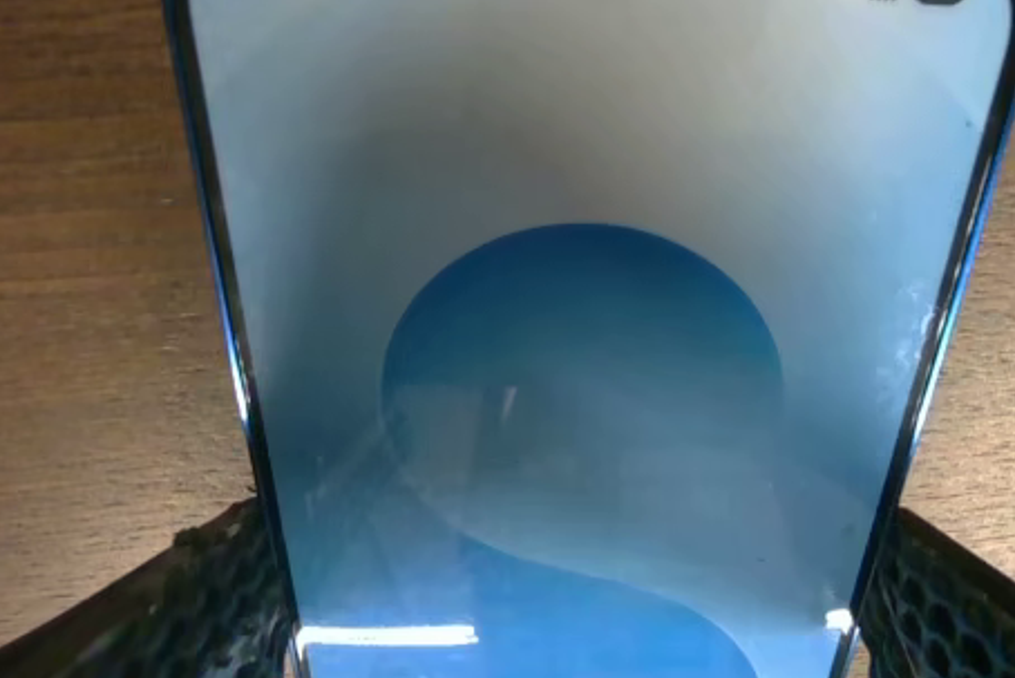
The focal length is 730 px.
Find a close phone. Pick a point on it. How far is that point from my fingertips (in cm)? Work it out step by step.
Where the fingertips would meet: at (584, 545), depth ≈ 9.5 cm
Close phone: at (598, 133), depth ≈ 7.0 cm
Ahead = object depth - fingertip depth = 7.0 - 9.5 = -2.5 cm
Right of the fingertips ≈ 0.2 cm
Down from the fingertips ≈ -4.9 cm
Total distance = sqrt(ahead^2 + right^2 + down^2) = sqrt((-2.5)^2 + 0.2^2 + (-4.9)^2) = 5.5 cm
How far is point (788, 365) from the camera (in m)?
0.08
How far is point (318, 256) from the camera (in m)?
0.07
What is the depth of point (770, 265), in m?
0.07
